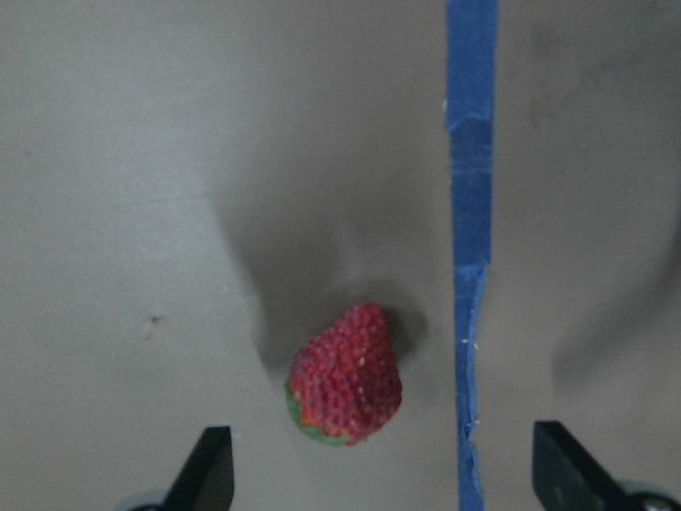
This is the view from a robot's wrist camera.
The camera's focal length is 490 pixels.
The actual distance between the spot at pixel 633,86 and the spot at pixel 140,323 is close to 14.3 centimetres.
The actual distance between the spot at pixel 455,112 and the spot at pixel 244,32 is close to 4.9 centimetres.
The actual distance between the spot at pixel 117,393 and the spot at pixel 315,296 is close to 7.9 centimetres.
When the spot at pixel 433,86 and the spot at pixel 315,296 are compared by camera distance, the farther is the spot at pixel 315,296.
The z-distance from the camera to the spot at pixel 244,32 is 10.4 centimetres.
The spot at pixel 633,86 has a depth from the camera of 10.8 centimetres.
